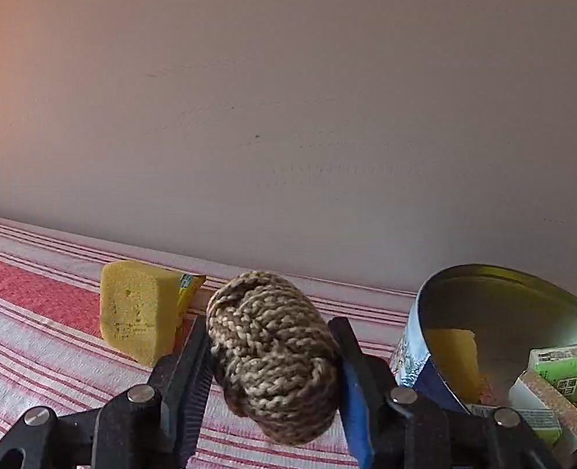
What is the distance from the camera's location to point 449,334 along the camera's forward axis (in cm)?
23.0

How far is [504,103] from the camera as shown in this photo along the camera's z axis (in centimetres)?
28.9

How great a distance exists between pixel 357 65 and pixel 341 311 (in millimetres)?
227

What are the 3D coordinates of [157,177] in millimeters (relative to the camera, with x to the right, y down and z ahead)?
(-137, -60, 354)

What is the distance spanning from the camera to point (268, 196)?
353mm

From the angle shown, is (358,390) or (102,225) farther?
(102,225)

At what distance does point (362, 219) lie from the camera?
1.161 ft

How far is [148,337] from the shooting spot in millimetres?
216

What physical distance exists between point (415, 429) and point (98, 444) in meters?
0.066

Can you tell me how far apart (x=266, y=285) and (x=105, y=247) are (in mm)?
318

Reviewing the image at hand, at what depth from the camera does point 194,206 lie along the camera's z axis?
363 mm

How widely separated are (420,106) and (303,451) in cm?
29.7

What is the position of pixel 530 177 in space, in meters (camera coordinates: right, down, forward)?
(0.262, -0.060, 0.316)

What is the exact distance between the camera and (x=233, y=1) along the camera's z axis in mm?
275

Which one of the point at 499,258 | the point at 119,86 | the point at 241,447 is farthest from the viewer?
the point at 499,258

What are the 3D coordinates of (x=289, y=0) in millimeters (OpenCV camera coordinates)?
(4, -210, 272)

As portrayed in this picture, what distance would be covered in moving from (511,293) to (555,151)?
0.162 metres

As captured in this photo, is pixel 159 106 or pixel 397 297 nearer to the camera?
pixel 159 106

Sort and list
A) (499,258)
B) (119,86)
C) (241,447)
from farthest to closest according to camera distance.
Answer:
1. (499,258)
2. (119,86)
3. (241,447)

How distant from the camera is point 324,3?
0.887ft

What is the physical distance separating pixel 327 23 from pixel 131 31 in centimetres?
19.2

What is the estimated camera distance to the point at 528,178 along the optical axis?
31.6cm

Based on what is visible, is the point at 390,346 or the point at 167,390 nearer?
the point at 167,390
